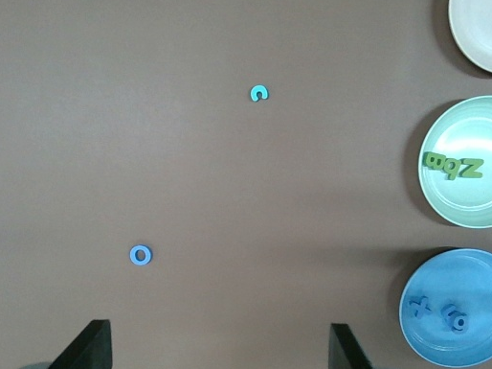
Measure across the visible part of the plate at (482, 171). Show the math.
True span ≈ 19.8 cm
Edges: (482, 96), (482, 227)
Apparent span = 227 − 96 = 131 px
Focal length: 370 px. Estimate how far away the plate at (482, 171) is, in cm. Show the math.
Depth = focal length × true span ÷ apparent span = 370 × 19.8 ÷ 131 = 55.9 cm
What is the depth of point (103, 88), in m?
0.558
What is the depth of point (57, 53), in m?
0.550
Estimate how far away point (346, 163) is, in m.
0.576
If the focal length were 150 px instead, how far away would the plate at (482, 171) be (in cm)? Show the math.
Depth = focal length × true span ÷ apparent span = 150 × 19.8 ÷ 131 = 22.7 cm
